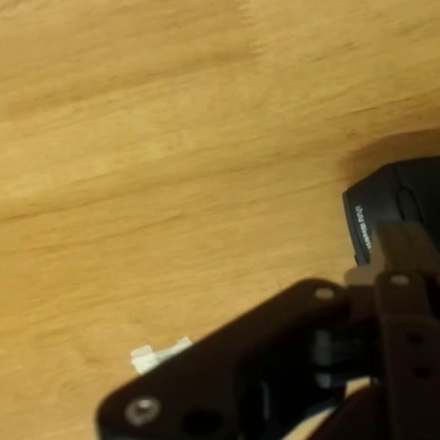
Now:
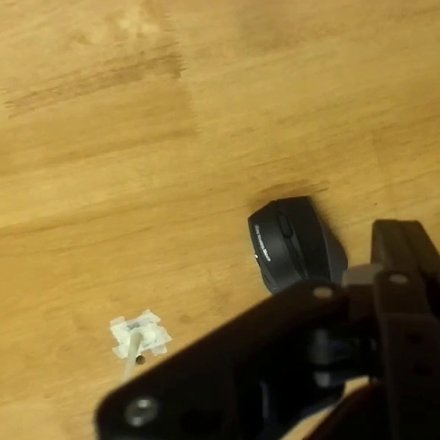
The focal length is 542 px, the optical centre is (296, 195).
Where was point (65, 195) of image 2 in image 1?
[46, 164]
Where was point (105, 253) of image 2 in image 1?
[117, 254]
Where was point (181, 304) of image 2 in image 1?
hidden
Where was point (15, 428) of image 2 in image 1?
out of view
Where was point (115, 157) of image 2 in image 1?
[120, 101]
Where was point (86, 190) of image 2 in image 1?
[78, 155]
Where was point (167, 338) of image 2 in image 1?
hidden
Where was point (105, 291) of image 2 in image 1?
[120, 310]
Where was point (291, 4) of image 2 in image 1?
out of view
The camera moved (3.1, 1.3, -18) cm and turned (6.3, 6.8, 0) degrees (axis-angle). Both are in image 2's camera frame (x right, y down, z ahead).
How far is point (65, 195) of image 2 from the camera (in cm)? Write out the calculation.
Match in image 1: (46, 164)
Lens distortion: small
With the camera's turn undone = (46, 164) rotated by (-6.3, -6.8, 0) degrees = (-37, 224)
Shift in x = -37 - 65 = -102 px
Pixels from centre = -37 - 296 = -333 px
Depth = (focal length * move right - pixels from centre * move ahead) / shift = (542 * 3.1 - (-333) * (-18)) / (-102) = (1680.2 - 5994) / (-102) = -4313.8 / (-102) = 42.3 cm
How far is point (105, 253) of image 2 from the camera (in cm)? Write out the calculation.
Match in image 1: (117, 254)
Lens distortion: small
With the camera's turn undone = (117, 254) rotated by (-6.3, -6.8, 0) degrees = (38, 320)
Shift in x = 38 - 105 = -67 px
Pixels from centre = 38 - 296 = -258 px
Depth = (focal length * move right - pixels from centre * move ahead) / shift = (542 * 3.1 - (-258) * (-18)) / (-67) = (1680.2 - 4644) / (-67) = -2963.8 / (-67) = 44.2 cm
